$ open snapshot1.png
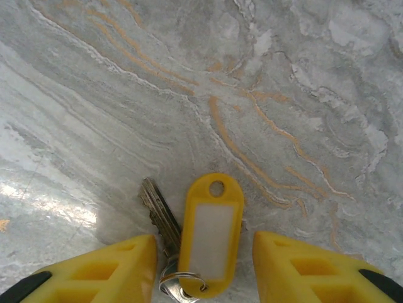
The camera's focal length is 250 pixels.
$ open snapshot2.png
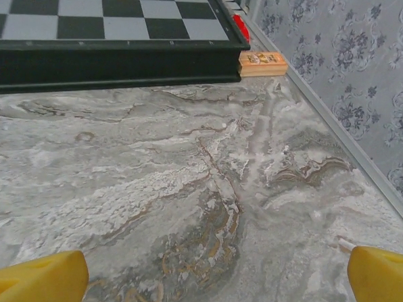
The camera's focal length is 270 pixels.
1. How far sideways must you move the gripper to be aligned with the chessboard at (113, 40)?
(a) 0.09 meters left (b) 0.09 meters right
(a) 0.09 meters left
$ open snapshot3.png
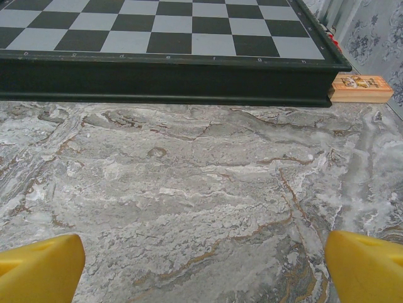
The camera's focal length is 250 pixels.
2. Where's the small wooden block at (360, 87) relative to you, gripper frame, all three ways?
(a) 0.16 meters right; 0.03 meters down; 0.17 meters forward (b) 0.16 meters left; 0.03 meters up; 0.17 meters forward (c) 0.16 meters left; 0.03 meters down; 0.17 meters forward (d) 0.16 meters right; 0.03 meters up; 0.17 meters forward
(d) 0.16 meters right; 0.03 meters up; 0.17 meters forward
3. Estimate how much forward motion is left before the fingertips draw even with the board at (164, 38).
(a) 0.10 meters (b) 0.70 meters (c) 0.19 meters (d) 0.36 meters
(c) 0.19 meters
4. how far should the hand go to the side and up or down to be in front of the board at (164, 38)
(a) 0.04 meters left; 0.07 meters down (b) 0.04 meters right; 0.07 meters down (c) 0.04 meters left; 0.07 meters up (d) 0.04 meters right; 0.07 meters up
(c) 0.04 meters left; 0.07 meters up
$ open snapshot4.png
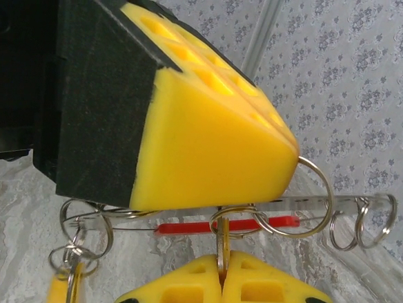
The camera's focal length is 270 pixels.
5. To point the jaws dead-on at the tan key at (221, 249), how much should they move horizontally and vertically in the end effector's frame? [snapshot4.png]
0.00 meters left; 0.01 meters up.
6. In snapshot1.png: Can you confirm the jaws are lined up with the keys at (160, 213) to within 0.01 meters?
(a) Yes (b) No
(b) No
